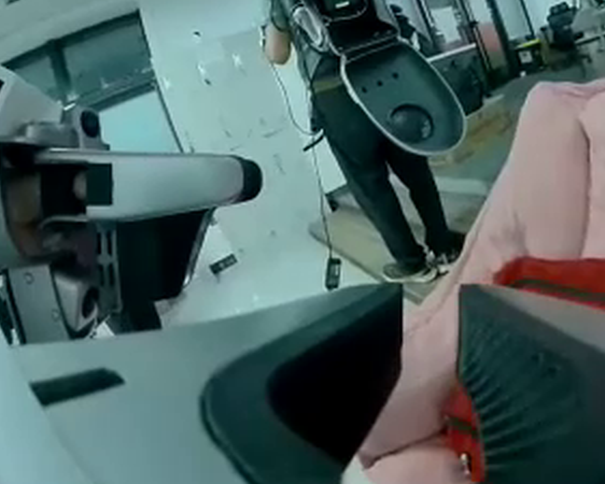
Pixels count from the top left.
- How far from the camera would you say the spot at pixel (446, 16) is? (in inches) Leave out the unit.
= 128.2
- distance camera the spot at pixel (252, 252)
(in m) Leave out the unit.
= 2.927
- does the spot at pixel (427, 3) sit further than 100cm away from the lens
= Yes
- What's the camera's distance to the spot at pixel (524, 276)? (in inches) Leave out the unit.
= 17.1
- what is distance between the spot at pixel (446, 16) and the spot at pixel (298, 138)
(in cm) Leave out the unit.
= 279.2
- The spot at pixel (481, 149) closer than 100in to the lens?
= Yes
